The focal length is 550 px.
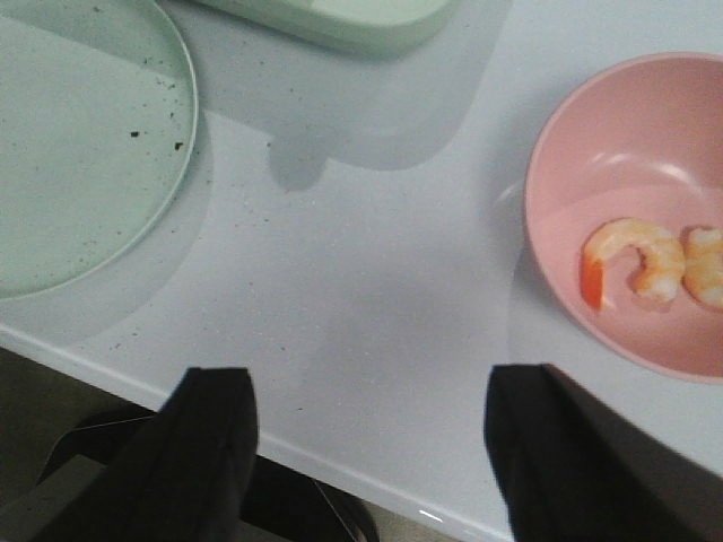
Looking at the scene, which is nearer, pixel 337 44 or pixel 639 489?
pixel 639 489

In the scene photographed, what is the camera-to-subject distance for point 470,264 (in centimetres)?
28.0

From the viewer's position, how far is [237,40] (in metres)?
0.309

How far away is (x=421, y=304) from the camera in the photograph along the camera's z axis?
27.7 cm

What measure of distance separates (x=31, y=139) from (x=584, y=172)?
0.938ft

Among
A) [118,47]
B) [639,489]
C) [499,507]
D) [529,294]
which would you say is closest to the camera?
[639,489]

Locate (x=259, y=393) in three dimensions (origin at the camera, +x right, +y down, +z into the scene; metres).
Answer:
(-0.048, 0.066, 0.270)

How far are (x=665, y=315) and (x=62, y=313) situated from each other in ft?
0.959

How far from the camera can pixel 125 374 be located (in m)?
0.274

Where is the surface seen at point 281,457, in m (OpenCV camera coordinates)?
(-0.036, 0.095, 0.265)

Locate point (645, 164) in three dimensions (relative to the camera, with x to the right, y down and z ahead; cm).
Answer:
(14.1, -4.6, 27.5)

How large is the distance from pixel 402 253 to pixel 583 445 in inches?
7.87

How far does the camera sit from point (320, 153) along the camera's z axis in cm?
29.5

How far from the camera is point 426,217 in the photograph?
0.286 meters

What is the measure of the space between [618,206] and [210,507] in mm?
254

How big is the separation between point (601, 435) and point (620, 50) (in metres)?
0.279

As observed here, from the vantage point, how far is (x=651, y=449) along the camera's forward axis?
7.8 cm

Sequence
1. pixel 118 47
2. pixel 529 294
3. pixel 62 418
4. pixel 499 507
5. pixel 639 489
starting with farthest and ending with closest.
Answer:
1. pixel 62 418
2. pixel 118 47
3. pixel 529 294
4. pixel 499 507
5. pixel 639 489

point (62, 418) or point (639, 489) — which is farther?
point (62, 418)

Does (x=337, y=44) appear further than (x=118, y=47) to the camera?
No

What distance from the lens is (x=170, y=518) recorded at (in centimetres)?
7.2

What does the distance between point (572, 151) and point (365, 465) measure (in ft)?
0.575

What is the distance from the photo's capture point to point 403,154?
0.294m
